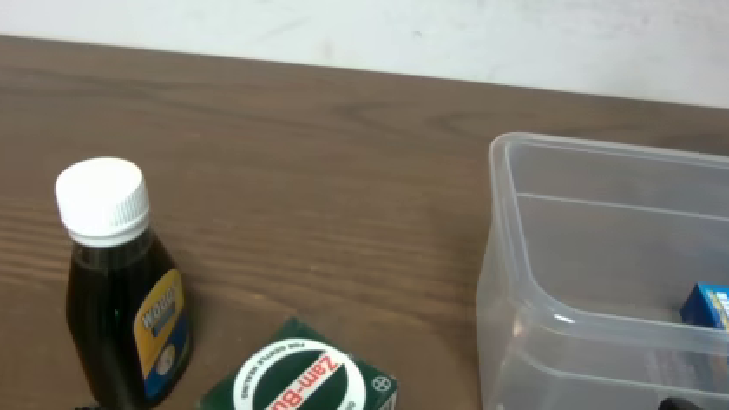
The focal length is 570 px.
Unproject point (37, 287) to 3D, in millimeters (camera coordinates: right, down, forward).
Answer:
(-180, 46, 308)

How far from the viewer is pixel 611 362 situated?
0.20 metres

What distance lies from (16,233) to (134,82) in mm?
228

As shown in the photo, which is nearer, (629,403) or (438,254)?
(629,403)

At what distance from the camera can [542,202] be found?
0.30 m

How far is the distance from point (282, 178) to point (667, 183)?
0.25 m

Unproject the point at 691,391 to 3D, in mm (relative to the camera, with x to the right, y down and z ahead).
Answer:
(123, 70, 205)

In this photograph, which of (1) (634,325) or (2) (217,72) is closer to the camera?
(1) (634,325)

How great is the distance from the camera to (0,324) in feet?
0.93

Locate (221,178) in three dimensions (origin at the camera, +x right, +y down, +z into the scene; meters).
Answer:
(-0.104, -0.019, 0.411)

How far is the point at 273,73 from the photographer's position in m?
0.57

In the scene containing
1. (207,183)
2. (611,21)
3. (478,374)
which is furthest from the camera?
(611,21)

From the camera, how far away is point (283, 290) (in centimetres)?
32.2

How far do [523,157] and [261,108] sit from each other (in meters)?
0.29

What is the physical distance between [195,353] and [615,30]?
491mm

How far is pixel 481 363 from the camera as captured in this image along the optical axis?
0.28 m

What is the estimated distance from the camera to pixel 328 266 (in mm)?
342

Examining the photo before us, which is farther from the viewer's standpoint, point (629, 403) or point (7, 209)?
point (7, 209)

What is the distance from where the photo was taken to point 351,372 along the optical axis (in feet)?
0.81

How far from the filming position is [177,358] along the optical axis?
25.8 centimetres

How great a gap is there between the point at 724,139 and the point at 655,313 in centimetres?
29.6

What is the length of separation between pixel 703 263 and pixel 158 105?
1.422 feet

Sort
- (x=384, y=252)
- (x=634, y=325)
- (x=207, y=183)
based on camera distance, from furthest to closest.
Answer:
(x=207, y=183), (x=384, y=252), (x=634, y=325)
